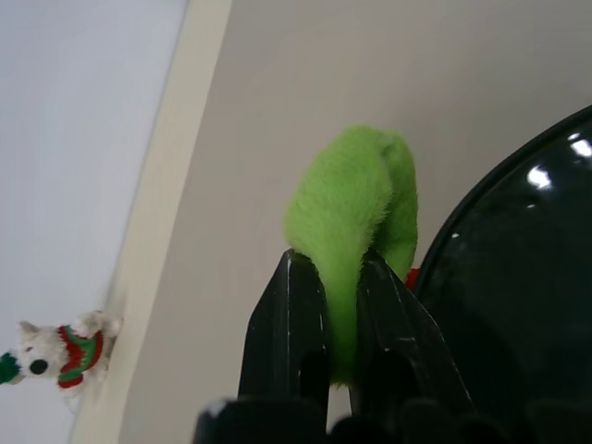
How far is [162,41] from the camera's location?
0.550 metres

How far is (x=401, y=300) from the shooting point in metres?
0.067

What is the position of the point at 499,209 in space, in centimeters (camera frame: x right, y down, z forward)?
(6.9, -0.6, 12.5)

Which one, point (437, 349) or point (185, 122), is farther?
point (185, 122)

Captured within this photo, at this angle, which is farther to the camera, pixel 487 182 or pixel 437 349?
pixel 487 182

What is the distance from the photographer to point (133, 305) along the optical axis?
465 mm

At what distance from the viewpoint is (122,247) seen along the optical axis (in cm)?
53.9

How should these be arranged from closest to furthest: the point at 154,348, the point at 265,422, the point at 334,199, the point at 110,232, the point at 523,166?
the point at 265,422 → the point at 334,199 → the point at 523,166 → the point at 154,348 → the point at 110,232

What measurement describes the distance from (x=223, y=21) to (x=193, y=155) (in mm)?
177

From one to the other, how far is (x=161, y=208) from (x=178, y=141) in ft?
0.294

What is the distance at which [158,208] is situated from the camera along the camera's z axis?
476 millimetres

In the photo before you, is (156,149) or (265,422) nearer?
(265,422)

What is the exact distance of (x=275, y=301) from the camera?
0.224 ft

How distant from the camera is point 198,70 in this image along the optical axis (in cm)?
48.4

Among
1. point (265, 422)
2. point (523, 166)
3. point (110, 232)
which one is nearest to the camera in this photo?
point (265, 422)

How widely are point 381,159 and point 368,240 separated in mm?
20

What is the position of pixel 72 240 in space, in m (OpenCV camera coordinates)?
(-0.307, 0.021, 0.503)

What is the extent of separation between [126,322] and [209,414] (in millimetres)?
480

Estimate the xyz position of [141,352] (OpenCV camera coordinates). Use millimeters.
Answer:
(-172, 142, 408)

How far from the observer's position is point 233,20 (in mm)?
423

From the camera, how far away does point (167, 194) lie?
0.461m

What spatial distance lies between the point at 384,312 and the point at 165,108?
22.49 inches

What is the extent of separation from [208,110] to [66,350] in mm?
308
